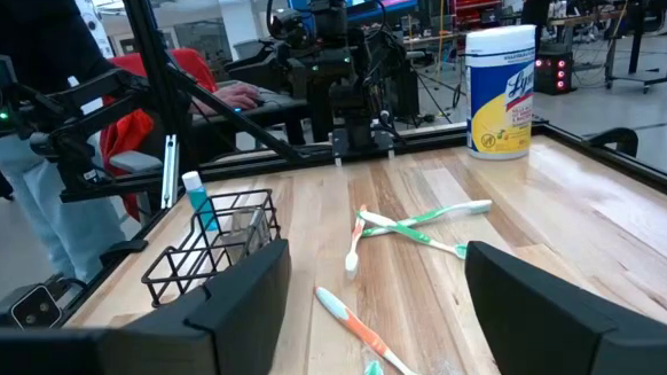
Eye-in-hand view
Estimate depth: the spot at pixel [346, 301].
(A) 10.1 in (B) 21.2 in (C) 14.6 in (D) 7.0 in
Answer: C
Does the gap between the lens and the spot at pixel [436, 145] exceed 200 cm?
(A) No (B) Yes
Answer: A
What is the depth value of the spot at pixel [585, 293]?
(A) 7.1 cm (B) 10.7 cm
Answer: A
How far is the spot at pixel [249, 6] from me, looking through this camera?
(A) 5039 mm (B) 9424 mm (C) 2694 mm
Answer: A
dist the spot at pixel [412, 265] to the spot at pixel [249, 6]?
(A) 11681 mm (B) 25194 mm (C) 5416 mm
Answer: C
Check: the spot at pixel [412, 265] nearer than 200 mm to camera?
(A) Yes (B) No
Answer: B
